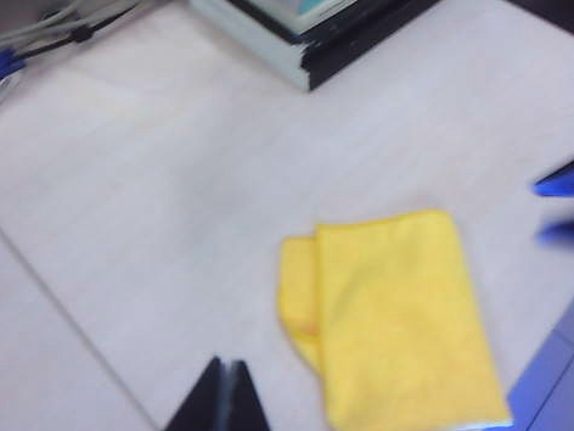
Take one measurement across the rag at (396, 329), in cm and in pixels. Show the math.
Physical size ≈ 14.4 cm
Edge pixels: (302, 356), (478, 306)
Size in the image = sqrt((478 - 302)^2 + (356 - 306)^2) = 183 px
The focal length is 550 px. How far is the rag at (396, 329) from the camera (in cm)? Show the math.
Distance from the camera = focal length * physical size / size in the image = 550 * 14.4 / 183 = 43.3 cm
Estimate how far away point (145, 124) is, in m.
0.58
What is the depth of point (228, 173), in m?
0.54
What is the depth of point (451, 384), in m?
0.41
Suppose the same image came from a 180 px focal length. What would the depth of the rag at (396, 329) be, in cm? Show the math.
Distance from the camera = focal length * physical size / size in the image = 180 * 14.4 / 183 = 14.2 cm
